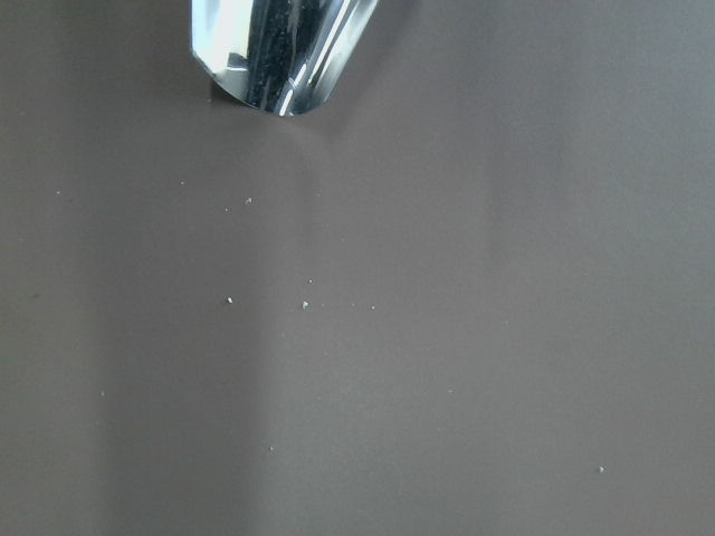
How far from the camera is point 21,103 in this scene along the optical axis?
0.268 metres

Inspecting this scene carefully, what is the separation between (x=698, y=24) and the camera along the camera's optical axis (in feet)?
0.836

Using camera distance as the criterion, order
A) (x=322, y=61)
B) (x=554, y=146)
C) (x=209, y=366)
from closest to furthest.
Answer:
(x=322, y=61) → (x=554, y=146) → (x=209, y=366)

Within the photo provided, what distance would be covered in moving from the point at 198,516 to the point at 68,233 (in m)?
0.176

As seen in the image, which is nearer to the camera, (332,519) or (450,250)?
(450,250)

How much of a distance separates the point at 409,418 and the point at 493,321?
0.234 feet

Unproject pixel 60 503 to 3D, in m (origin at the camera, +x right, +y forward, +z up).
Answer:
(-0.174, 0.300, -0.138)

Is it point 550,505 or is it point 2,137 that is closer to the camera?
point 2,137

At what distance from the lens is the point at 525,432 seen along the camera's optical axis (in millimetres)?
288

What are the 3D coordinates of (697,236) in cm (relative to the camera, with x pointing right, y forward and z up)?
(17.8, 27.0, 1.6)

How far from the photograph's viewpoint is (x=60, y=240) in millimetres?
278

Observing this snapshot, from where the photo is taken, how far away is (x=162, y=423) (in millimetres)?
292

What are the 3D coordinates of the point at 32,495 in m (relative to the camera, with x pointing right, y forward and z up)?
(-0.190, 0.300, -0.134)

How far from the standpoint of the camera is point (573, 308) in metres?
0.277

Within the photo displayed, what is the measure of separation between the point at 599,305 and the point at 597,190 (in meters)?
0.061

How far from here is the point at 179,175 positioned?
0.891ft

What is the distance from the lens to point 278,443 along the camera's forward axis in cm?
29.2

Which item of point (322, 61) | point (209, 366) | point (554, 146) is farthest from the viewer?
point (209, 366)

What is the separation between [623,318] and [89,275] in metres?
0.289

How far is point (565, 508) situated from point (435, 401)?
0.099 meters

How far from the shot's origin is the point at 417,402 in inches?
11.29

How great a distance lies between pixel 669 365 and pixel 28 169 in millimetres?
360

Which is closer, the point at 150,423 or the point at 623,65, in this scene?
the point at 623,65
